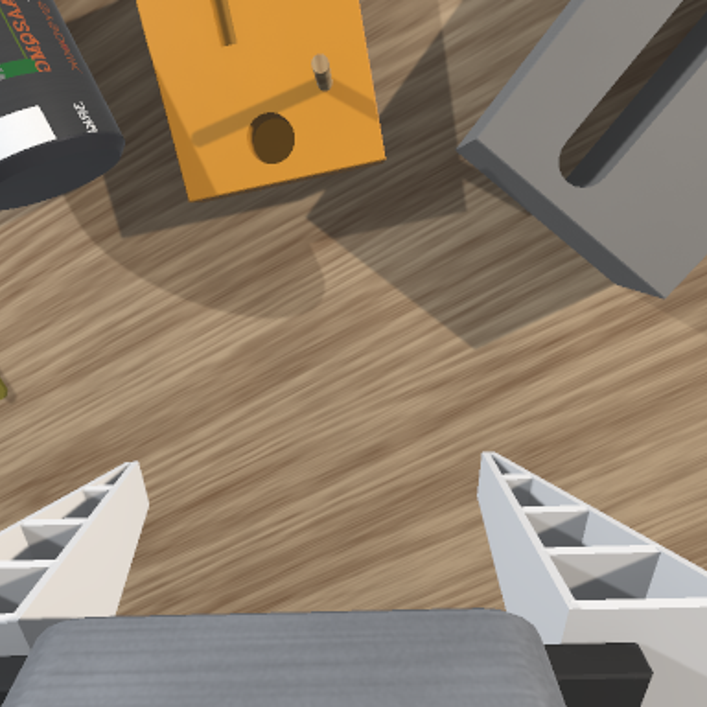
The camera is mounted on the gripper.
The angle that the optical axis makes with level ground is 75 deg.
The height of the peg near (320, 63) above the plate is 0.03 m.
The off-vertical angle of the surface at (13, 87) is 59 deg.
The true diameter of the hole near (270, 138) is 0.02 m.
